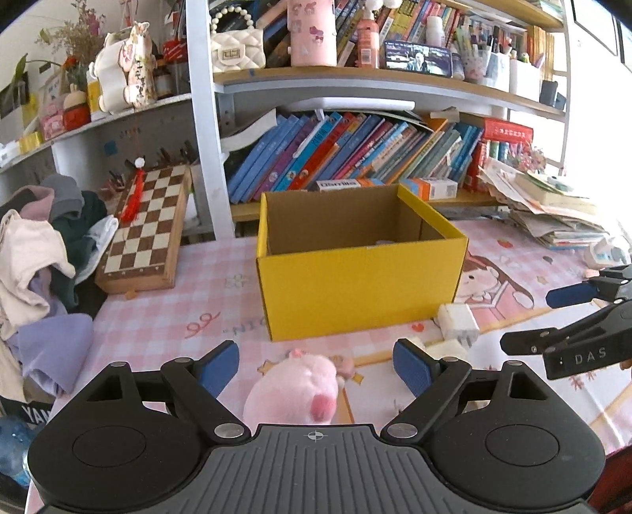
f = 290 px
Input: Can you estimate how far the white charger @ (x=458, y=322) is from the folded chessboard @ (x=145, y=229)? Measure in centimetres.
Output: roughly 50.2 cm
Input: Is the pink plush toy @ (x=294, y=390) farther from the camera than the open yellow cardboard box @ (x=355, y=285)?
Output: no
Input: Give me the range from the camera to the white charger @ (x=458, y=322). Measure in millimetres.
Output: roughly 320 mm
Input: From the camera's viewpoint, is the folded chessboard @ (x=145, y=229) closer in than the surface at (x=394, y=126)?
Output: yes
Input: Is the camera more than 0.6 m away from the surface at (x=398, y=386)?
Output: no
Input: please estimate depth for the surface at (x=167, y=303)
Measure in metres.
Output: roughly 0.408 m
